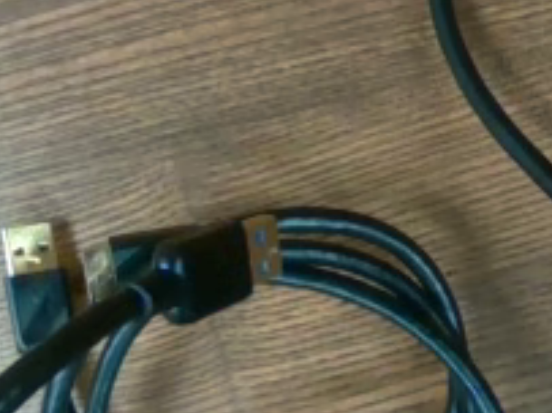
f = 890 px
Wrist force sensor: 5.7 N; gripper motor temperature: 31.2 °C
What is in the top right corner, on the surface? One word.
Cable
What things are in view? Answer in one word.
Cables
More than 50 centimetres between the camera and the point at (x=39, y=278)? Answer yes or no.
no
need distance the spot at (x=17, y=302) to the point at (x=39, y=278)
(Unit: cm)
0.8 centimetres
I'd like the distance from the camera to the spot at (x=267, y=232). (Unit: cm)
19.9 centimetres
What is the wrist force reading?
The wrist force sensor reads 5.7 N.
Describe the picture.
Dark cables, some with metal-tipped connectors, lie on a surface with a brown wood grain.
